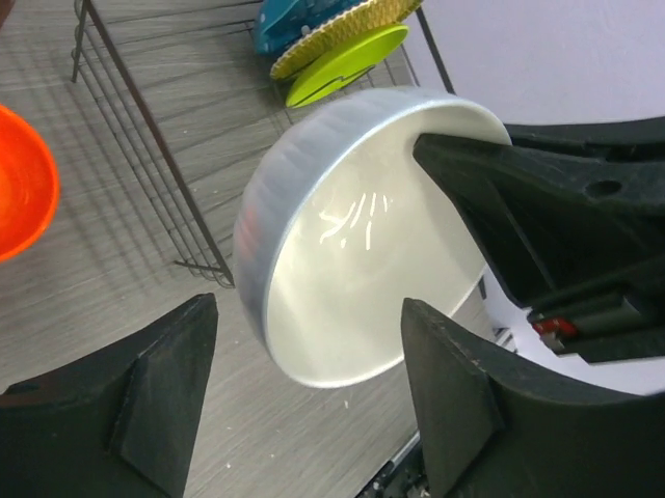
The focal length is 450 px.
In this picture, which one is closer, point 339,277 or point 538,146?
point 538,146

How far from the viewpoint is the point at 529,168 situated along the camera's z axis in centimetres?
15.2

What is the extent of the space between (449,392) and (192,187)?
37.6 cm

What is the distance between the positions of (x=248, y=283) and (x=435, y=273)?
0.332ft

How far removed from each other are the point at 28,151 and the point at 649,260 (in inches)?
13.50

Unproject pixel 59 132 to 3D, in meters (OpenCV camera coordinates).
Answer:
(-0.221, -0.095, 0.352)

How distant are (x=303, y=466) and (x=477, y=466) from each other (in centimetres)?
43.2

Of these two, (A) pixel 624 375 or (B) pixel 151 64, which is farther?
(A) pixel 624 375

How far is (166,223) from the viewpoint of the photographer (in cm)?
40.3

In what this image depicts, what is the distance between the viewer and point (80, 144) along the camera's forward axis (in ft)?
1.186

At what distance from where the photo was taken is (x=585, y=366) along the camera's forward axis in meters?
0.745

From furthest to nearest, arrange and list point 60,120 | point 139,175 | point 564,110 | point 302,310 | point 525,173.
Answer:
point 564,110 → point 139,175 → point 60,120 → point 302,310 → point 525,173

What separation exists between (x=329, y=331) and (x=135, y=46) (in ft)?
1.196

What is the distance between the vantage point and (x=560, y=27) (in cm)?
60.3

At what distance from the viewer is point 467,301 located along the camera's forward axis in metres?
0.734

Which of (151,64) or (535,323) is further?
(151,64)

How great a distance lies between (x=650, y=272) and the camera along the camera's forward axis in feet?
0.425

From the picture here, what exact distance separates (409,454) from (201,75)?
512mm

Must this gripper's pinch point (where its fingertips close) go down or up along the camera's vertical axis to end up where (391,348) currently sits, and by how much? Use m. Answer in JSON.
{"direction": "down", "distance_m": 0.024}

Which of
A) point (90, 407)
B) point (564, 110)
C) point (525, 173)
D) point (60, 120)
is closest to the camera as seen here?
point (90, 407)

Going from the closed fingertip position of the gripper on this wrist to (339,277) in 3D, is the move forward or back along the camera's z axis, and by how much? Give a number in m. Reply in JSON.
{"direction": "forward", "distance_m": 0.046}

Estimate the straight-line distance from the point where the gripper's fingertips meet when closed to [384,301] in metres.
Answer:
0.061

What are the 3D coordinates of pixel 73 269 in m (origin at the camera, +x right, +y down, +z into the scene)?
(-0.204, 0.016, 0.343)

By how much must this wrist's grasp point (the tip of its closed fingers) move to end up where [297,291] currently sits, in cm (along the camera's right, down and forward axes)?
(-0.5, -0.2, 2.6)

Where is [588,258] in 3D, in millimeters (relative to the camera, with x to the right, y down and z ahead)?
(88, 3, 157)

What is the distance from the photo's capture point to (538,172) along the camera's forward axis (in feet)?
0.489

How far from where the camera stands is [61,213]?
344mm
